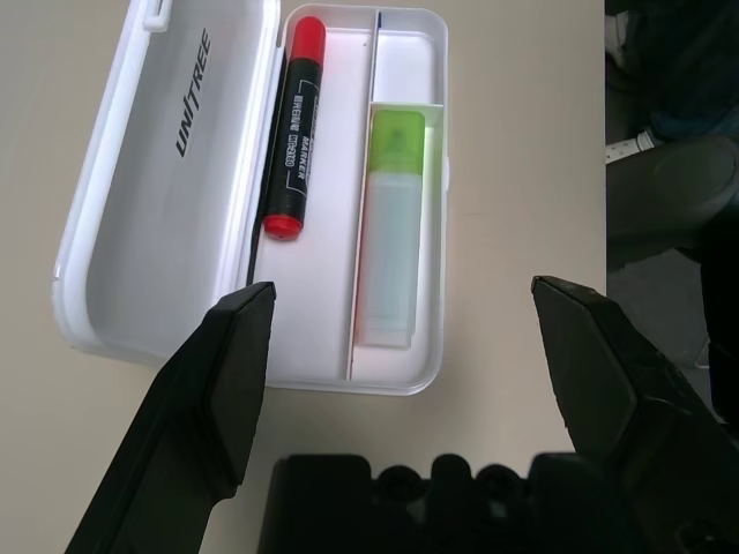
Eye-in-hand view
1. Range to the red-capped black marker? (Unit: centimeters)
21.0 cm
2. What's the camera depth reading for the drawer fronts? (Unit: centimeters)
This photo doesn't show any drawer fronts.
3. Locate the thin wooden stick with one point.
I'd need a view that shows the thin wooden stick, and this one doesn't.
